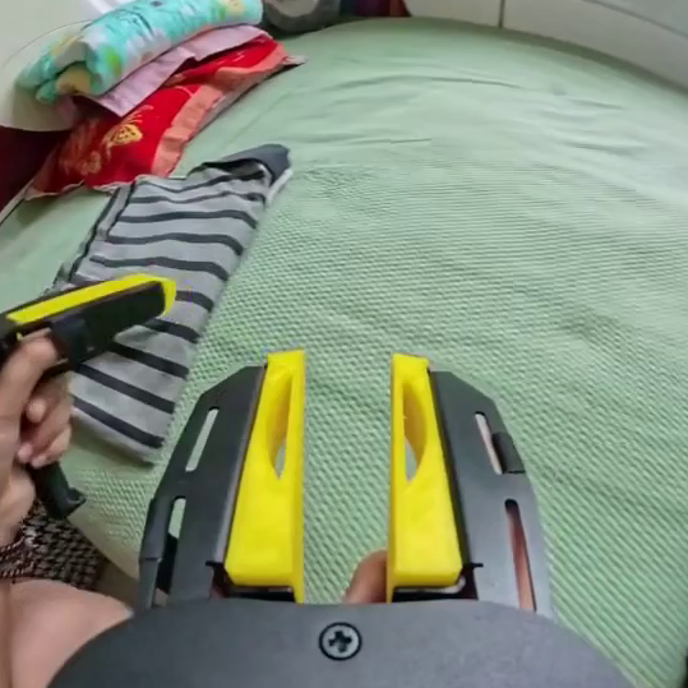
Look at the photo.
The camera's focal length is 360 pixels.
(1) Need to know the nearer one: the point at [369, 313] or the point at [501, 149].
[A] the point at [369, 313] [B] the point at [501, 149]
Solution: A
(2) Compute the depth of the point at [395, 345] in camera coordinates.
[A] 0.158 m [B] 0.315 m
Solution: B
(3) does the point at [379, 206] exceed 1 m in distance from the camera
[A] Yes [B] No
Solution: B
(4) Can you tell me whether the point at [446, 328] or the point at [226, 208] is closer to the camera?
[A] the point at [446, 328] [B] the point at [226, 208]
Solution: A
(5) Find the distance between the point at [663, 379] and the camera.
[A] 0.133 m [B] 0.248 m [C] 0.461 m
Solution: B
